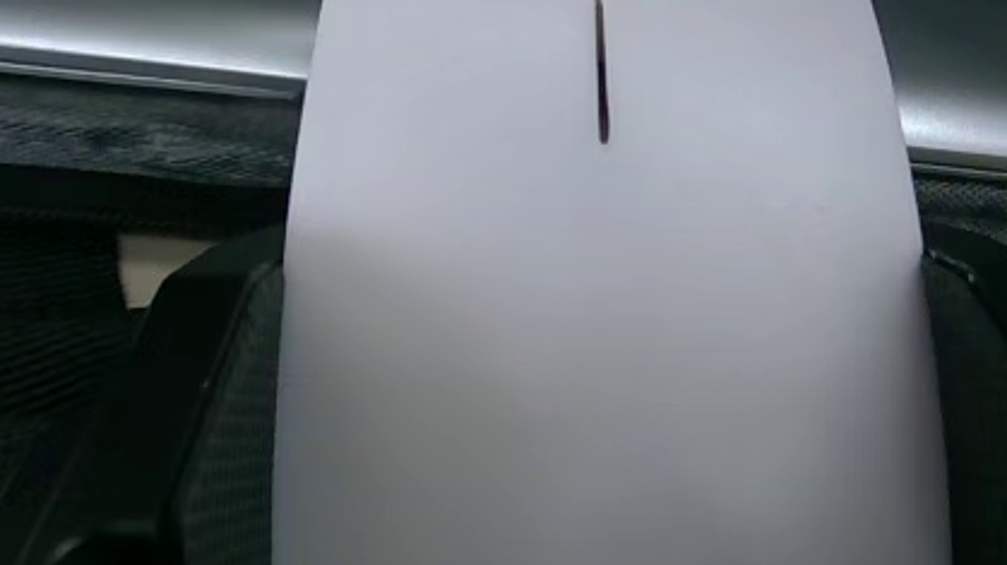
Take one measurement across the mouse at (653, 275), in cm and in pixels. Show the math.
Real span: about 5.2 cm
Endpoints: (284, 275), (921, 275)
Apparent span = 921 - 284 = 637 px
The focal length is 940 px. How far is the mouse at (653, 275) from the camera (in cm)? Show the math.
Depth = focal length * real span / apparent span = 940 * 5.2 / 637 = 7.7 cm
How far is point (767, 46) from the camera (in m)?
0.086
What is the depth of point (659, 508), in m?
0.070
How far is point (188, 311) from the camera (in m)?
0.070
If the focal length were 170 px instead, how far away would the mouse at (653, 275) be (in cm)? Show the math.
Depth = focal length * real span / apparent span = 170 * 5.2 / 637 = 1.4 cm
